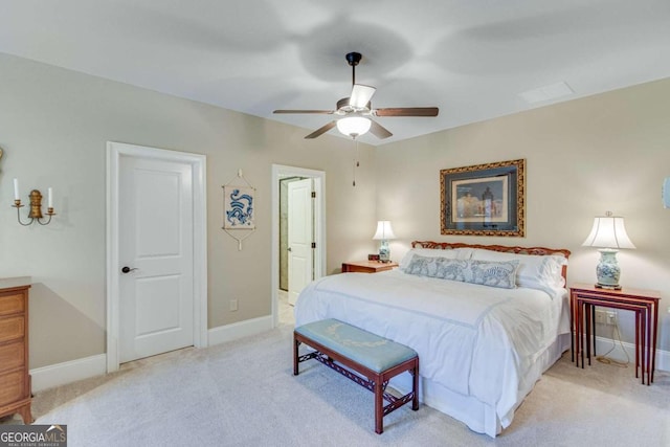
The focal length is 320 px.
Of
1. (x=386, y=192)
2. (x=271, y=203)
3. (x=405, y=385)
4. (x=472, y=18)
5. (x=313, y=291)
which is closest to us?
(x=472, y=18)

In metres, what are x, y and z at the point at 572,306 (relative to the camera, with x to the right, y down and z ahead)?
(2.29, 0.80, 3.06)

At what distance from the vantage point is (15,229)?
251 cm

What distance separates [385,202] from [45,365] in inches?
174

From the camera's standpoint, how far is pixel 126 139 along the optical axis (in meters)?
3.00

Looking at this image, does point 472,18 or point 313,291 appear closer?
point 472,18

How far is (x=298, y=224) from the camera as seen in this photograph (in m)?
5.08

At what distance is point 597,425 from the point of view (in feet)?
6.96

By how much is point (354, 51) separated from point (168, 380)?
3.13 metres

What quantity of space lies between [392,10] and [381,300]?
2078mm

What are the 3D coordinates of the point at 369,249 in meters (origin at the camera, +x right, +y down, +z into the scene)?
(0.57, 0.44, 5.31)

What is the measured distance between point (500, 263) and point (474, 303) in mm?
1114

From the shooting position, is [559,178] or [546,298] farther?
[559,178]

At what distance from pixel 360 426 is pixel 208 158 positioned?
2969 millimetres

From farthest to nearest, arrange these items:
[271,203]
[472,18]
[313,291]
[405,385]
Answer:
[271,203] > [313,291] > [405,385] > [472,18]

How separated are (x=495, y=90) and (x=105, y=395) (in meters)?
4.39

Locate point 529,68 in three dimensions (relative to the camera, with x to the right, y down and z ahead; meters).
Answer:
(1.66, -1.32, 2.71)

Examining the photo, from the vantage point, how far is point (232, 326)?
3.72m

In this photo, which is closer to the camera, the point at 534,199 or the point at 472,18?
the point at 472,18

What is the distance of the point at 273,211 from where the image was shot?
407cm

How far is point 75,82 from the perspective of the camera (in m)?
2.76

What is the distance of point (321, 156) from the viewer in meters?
4.61

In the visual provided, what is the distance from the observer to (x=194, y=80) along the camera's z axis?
9.62ft
